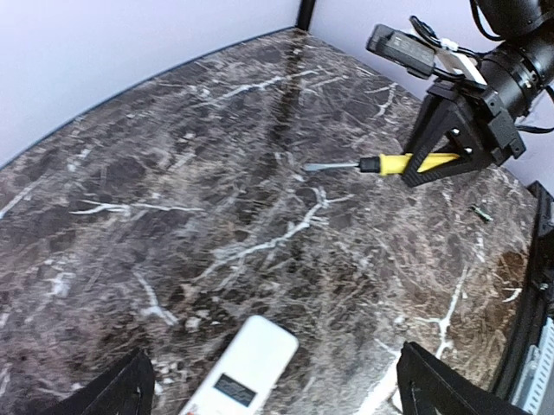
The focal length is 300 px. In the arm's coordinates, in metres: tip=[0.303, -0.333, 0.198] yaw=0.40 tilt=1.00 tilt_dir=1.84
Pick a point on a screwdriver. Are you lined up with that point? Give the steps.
Screwdriver: at (385, 164)
Spot straight below the gripper: (239, 373)
Gap right in the image ~ 0.111 m
Gap up in the image ~ 0.156 m
Image right, in the arm's axes = (cos(yaw), sin(yaw)) = (cos(0.40), sin(0.40)) = (0.921, 0.389)
Image up, in the arm's axes = (-sin(yaw), cos(yaw)) = (-0.389, 0.921)
Move = gap right * image right + gap up * image up = 0.111 * (0.921, 0.389) + 0.156 * (-0.389, 0.921) = (0.042, 0.187) m
Target = tip + move = (0.303, -0.333) + (0.042, 0.187) = (0.345, -0.146) m
Distance to move = sqrt(0.042**2 + 0.187**2) = 0.192 m
Lined up (within 0.02 m)? 0.192 >= 0.02, so no
